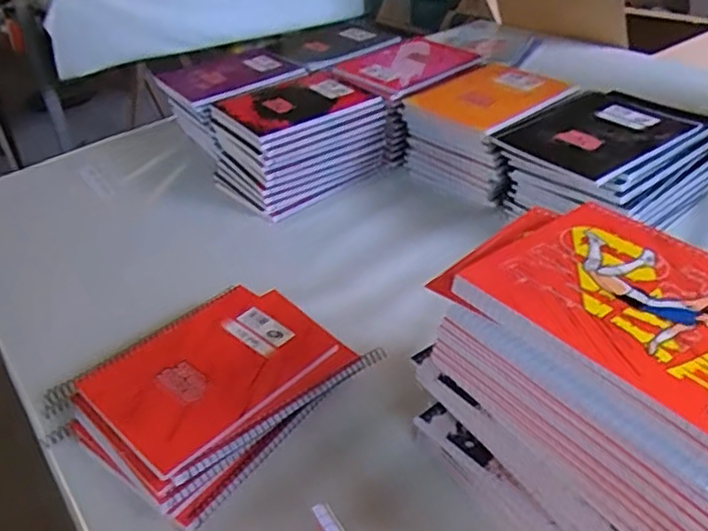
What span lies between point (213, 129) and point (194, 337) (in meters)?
0.43

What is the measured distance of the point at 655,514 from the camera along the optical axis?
34.5 centimetres

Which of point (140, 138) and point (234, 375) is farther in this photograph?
point (140, 138)

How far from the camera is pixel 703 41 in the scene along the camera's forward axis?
1.50 m

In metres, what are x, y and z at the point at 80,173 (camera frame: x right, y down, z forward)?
(-0.481, -0.162, 1.066)

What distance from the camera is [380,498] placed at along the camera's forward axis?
50.7 cm

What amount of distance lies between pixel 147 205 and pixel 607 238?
80.8cm

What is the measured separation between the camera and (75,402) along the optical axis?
0.57m

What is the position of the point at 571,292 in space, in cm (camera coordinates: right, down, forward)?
(14.2, 1.8, 41.9)

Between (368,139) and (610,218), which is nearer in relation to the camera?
(610,218)

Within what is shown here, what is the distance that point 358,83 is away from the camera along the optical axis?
93.5 cm

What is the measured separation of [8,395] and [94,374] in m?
1.62

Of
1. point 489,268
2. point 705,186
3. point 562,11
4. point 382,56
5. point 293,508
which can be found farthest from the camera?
point 562,11

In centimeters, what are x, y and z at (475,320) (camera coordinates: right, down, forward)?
(8.2, 3.7, 42.8)

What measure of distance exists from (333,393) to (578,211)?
0.884 ft

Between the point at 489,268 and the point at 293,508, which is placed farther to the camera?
the point at 293,508

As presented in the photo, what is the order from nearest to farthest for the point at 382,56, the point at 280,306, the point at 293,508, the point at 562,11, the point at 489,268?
the point at 489,268, the point at 293,508, the point at 280,306, the point at 382,56, the point at 562,11

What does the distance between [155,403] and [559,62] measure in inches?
44.31

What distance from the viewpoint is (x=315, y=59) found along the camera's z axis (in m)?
1.06

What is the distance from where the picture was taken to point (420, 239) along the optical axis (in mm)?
806

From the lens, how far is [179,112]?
1.11 m

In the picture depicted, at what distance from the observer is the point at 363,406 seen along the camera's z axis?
58.9cm

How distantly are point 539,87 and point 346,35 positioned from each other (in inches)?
17.40
